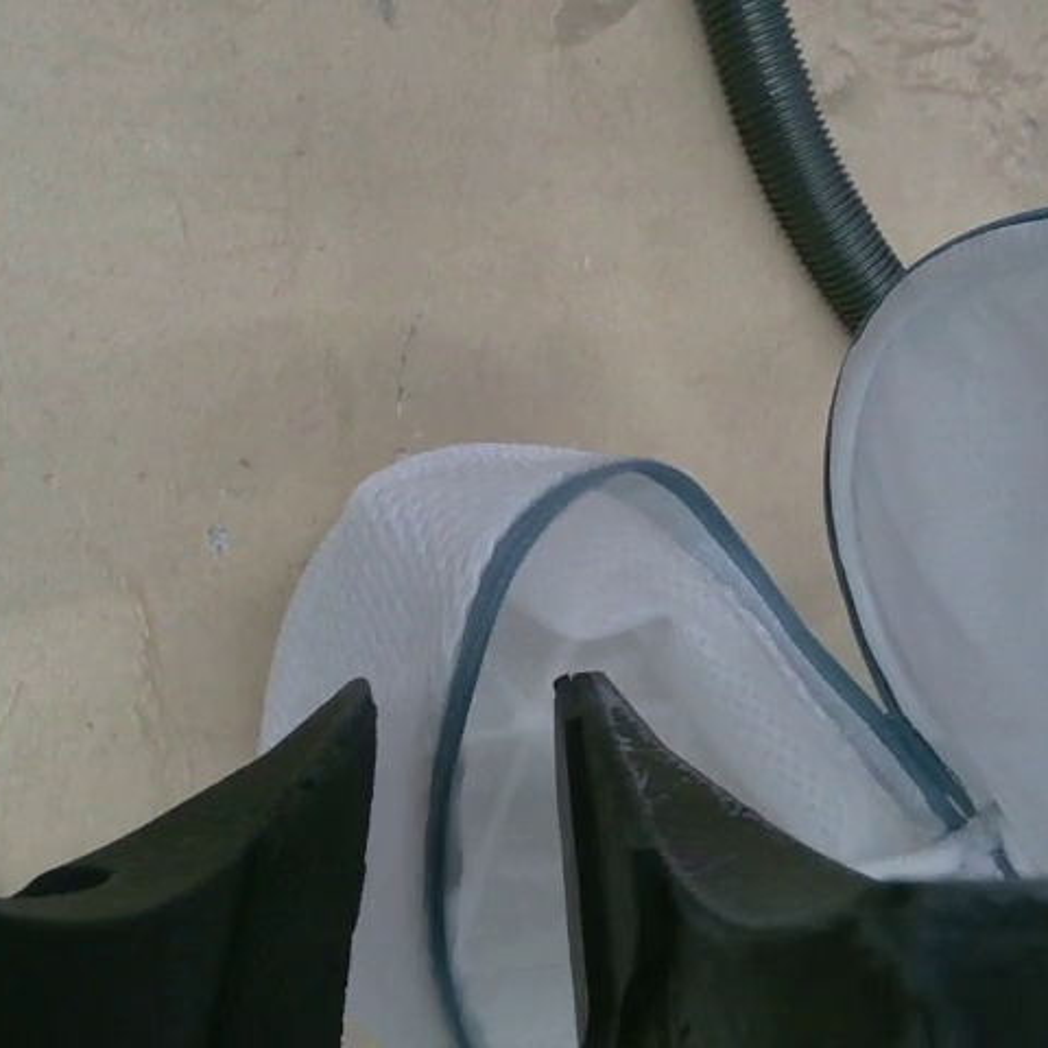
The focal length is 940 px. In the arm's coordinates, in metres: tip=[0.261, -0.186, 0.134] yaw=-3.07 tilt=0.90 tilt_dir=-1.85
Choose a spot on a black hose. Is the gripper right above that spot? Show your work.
Black hose: pixel (826, 223)
Spot straight below the gripper: (318, 621)
Offset right in the image ≈ 0.161 m
Offset up in the image ≈ 0.128 m
Image right, in the arm's axes = (cos(yaw), sin(yaw)) = (cos(-3.07), sin(-3.07)) = (-0.997, -0.072)
Image up, in the arm's axes = (-sin(yaw), cos(yaw)) = (0.072, -0.997)
Move = offset right × image right + offset up × image up = 0.161 × (-0.997, -0.072) + 0.128 × (0.072, -0.997) = (-0.151, -0.139) m
New position = tip + move = (0.261, -0.186) + (-0.151, -0.139) = (0.110, -0.325) m
Length of the move = √((-0.151)² + (-0.139)²) = 0.205 m
Lined up (within 0.02 m)? 0.205 ≥ 0.02, so no
